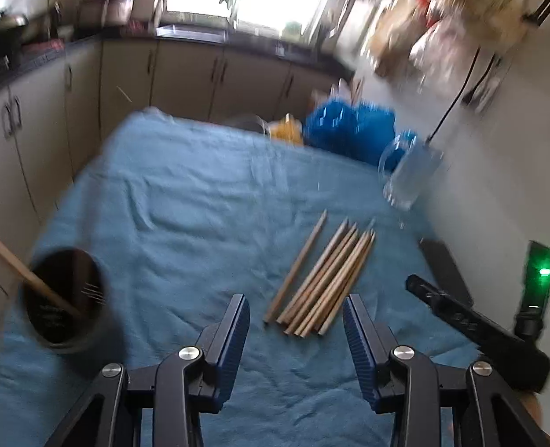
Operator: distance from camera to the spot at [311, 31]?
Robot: 1561 mm.
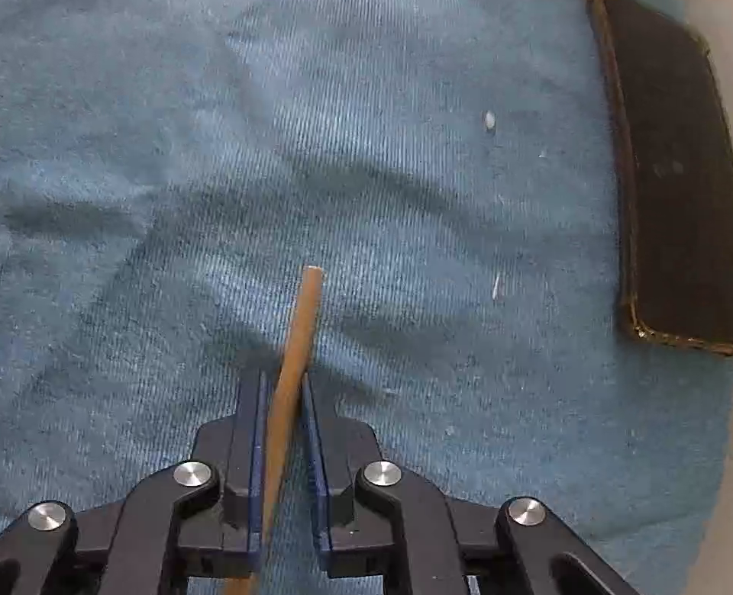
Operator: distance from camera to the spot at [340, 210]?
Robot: 137 mm.
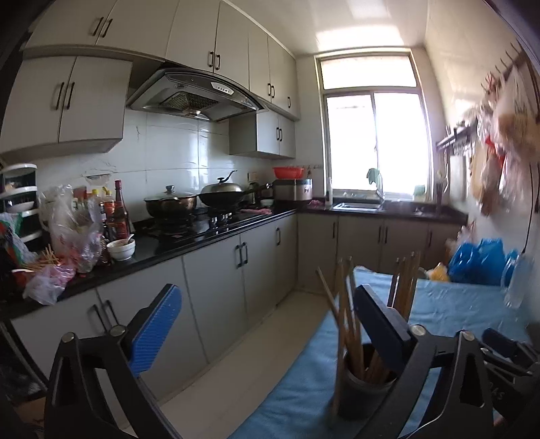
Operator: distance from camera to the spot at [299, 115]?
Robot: 2044 mm.
